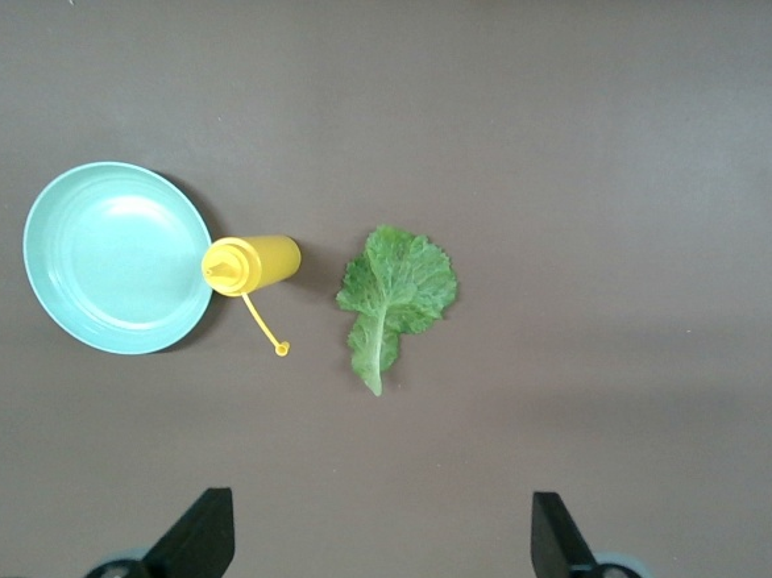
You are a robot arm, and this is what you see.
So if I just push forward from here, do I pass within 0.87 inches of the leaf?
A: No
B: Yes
A
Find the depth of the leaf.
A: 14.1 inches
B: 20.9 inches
B
